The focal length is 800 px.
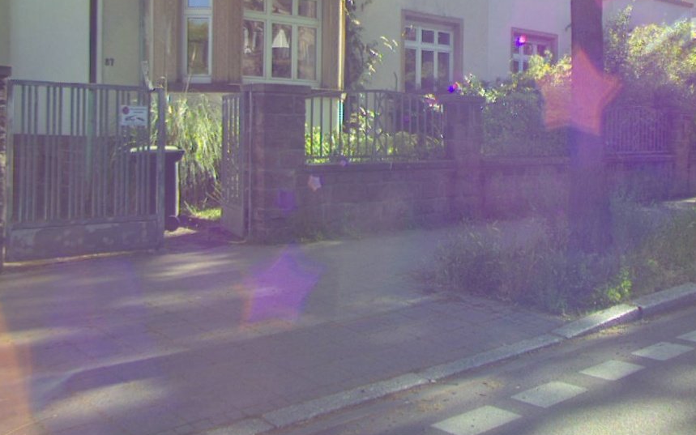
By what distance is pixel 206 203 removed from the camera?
11.6 meters

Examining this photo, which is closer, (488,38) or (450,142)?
(450,142)

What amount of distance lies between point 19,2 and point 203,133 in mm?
6289

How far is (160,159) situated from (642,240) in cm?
507

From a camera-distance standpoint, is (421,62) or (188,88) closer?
(188,88)

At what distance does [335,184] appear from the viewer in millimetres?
9951

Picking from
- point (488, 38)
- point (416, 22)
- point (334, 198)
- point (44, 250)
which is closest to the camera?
point (44, 250)

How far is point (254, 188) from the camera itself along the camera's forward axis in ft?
31.1

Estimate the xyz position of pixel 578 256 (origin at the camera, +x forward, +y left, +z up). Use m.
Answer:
(7.78, -2.22, -0.36)

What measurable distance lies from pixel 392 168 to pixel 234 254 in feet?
9.85

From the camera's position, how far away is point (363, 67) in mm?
16322

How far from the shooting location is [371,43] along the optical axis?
658 inches

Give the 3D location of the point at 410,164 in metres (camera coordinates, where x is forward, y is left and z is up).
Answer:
(10.76, -0.84, 0.68)

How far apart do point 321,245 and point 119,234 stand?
217 centimetres

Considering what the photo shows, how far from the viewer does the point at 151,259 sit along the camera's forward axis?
26.1 ft

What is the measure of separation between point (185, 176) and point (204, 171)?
1.27 feet

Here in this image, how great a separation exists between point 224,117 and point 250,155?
1.08 m

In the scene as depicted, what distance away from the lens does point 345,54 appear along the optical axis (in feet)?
51.5

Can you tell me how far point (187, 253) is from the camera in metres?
8.47

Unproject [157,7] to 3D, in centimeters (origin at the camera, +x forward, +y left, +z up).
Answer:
(1326, 318, 337)

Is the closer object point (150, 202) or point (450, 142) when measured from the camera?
point (150, 202)

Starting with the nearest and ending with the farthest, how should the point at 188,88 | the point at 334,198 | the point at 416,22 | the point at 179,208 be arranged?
the point at 334,198, the point at 179,208, the point at 188,88, the point at 416,22

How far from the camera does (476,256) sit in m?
7.64
